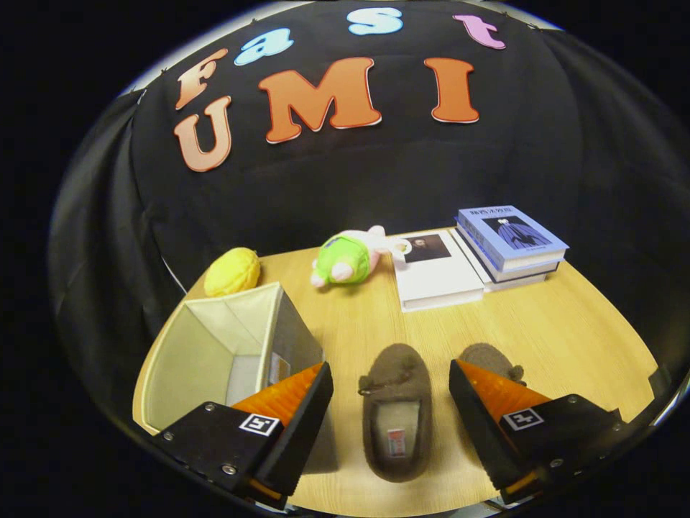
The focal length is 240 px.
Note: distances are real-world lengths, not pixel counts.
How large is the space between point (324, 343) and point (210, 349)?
207 mm

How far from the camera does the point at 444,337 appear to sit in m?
0.342

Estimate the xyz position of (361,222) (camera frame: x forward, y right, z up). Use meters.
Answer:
(0.783, 0.054, 0.140)

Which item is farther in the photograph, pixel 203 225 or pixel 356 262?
pixel 203 225

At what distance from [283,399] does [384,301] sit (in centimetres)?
38.2

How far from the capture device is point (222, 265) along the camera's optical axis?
55.2 cm

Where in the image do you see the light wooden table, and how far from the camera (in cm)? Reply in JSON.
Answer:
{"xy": [569, 338], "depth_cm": 24.0}

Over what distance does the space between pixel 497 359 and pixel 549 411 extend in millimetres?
216

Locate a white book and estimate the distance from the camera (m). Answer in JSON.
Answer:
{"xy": [434, 277], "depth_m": 0.438}

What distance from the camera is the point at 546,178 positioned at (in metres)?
0.579

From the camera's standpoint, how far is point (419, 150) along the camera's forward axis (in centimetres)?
63.5

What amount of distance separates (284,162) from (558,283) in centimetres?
84.7

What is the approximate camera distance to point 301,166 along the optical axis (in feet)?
2.258

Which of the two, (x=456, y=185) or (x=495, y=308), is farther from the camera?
(x=456, y=185)

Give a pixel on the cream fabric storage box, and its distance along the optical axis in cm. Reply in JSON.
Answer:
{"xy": [224, 345], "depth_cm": 36.0}

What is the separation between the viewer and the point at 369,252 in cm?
49.1

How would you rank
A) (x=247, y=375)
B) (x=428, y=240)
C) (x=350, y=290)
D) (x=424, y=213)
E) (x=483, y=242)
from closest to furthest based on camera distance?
1. (x=247, y=375)
2. (x=483, y=242)
3. (x=350, y=290)
4. (x=428, y=240)
5. (x=424, y=213)

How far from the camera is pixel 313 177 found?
2.318 feet

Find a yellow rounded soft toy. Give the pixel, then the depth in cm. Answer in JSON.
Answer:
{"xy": [232, 271], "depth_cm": 54.6}

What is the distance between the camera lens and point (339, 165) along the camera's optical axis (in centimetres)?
68.3

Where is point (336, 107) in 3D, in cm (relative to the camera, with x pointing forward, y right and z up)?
(57.4, -5.5, 52.2)
